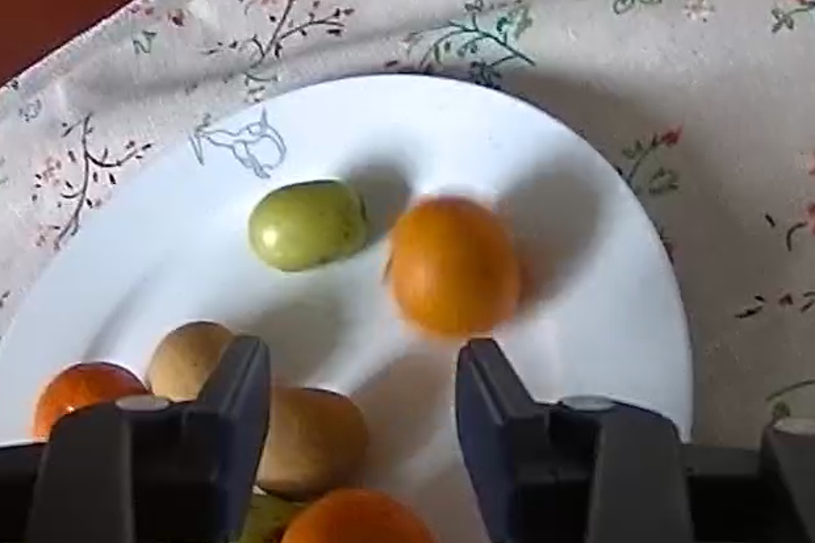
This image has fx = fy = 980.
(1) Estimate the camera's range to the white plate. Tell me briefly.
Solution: 286 millimeters.
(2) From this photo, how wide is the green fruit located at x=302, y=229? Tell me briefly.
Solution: Probably around 22 millimeters.
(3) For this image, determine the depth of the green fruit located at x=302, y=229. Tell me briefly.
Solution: Estimated at 249 millimeters.
